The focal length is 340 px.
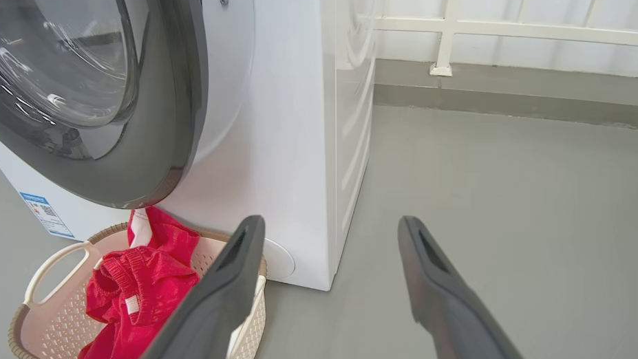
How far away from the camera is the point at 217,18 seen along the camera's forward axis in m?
0.380

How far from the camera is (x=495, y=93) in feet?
3.834

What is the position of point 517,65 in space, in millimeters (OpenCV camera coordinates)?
(783, -451, 1344)

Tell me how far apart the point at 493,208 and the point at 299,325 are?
1.788 feet

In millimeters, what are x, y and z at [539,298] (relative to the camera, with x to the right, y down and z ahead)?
(401, 218, 594)

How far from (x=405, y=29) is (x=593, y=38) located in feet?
2.074

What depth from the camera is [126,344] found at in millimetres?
459

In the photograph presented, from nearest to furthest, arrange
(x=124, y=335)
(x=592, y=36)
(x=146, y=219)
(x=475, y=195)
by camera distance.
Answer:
(x=124, y=335) < (x=146, y=219) < (x=475, y=195) < (x=592, y=36)

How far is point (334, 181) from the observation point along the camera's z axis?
1.629 feet

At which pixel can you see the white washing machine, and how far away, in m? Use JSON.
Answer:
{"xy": [293, 95], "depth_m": 0.387}

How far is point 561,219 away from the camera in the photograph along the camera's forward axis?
0.765m

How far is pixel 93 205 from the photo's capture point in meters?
0.621

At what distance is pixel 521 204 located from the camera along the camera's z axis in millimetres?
812

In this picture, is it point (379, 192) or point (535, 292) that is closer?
point (535, 292)

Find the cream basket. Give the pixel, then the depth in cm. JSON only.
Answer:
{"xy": [46, 335], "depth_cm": 46.4}

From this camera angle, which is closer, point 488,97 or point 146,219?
point 146,219

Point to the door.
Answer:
(169,95)

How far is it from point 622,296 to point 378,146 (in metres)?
0.682

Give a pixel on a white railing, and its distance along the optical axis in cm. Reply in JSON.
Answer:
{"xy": [500, 29], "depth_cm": 119.8}

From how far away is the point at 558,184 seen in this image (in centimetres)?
87.0

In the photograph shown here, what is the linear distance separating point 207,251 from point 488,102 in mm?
1077

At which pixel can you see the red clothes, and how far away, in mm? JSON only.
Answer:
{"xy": [134, 294], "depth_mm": 462}
